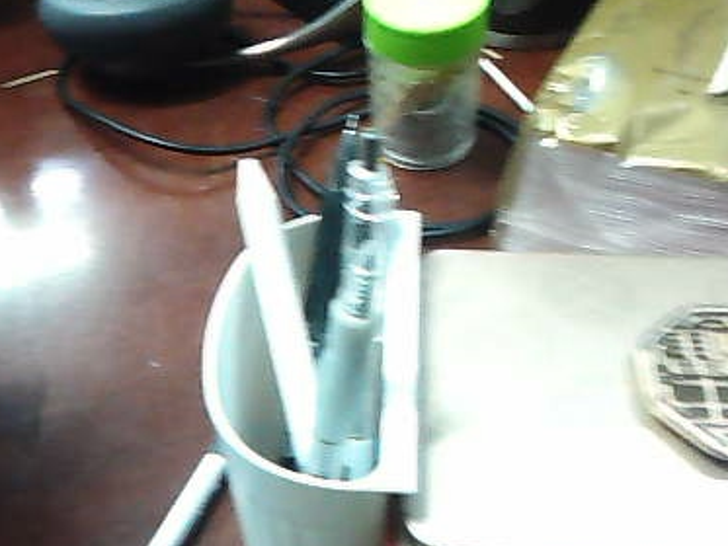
Query: Estimate the distance from the camera to pixel <157, 203>. Give it in mm. Just the number.
Result: 401
Query: Tell me how far into the scene pixel <12, 390> sits, measured from the camera. Give it in mm. Just the number.
Result: 330
Query: Pixel <637, 541>: more than 90 millimeters from the lens or not?
Result: Yes.
Query: I want to know how far pixel <590, 22> is from the camera. Give it in mm. Just the number.
Result: 331
Query: I'd like to know the distance between pixel <12, 390> and pixel <637, 541>. Give it in mm. Just the number.
Result: 235
Query: What is the direct line distance between pixel <161, 429> and pixel <157, 203> in mm? Just the number.
Result: 124
Query: How much larger is the depth of pixel <161, 429> than that of pixel <295, 291> in mm? Just the number.
Result: 70
